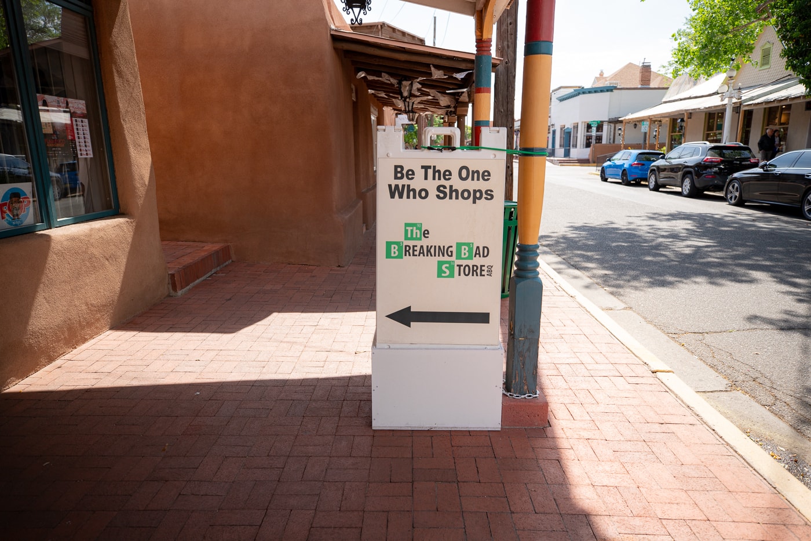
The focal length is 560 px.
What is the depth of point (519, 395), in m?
3.62
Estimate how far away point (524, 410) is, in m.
3.56
